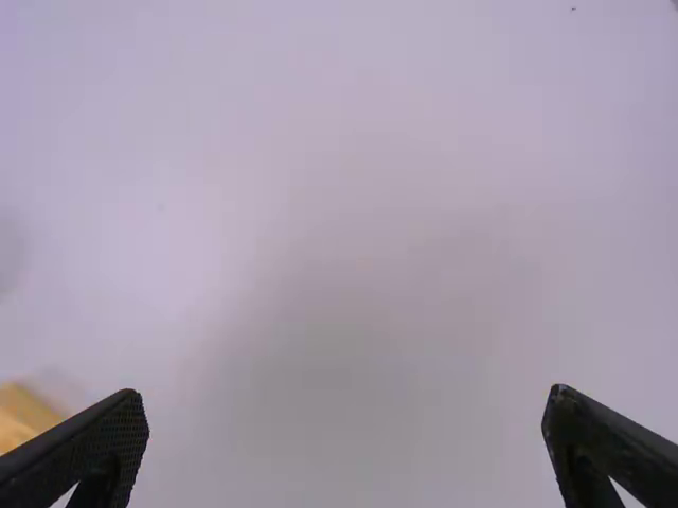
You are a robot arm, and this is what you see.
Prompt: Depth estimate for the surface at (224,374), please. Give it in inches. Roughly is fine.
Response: It's about 8 in away.

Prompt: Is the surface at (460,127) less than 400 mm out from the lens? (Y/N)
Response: Y

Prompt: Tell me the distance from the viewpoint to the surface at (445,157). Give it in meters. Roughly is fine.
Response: The camera is 0.22 m from the surface at (445,157).

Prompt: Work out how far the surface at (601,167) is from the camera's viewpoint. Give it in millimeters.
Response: 234 mm, roughly.

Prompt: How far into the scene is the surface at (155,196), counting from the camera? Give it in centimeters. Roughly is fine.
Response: The camera is 20 cm from the surface at (155,196).

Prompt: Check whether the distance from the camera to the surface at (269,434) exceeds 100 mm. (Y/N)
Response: Y

